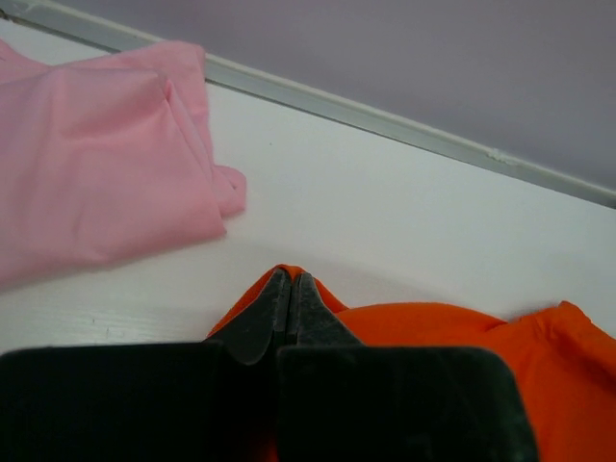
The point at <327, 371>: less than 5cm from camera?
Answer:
Yes
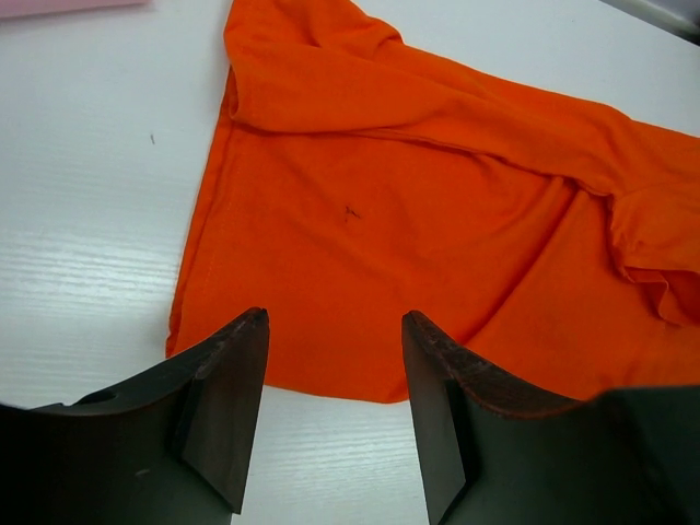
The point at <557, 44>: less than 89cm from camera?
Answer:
Yes
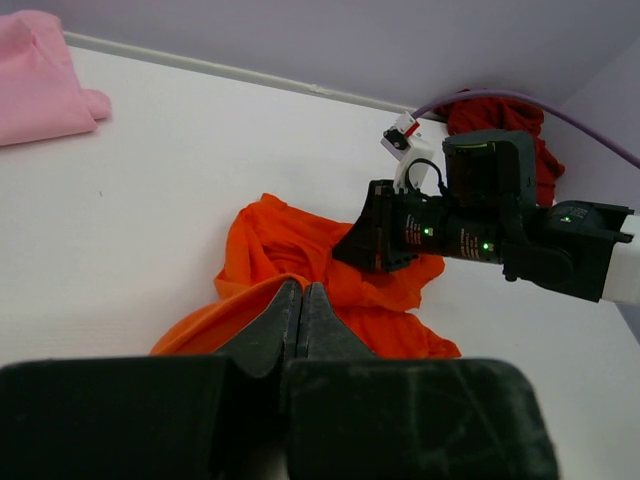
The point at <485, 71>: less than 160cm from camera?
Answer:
Yes
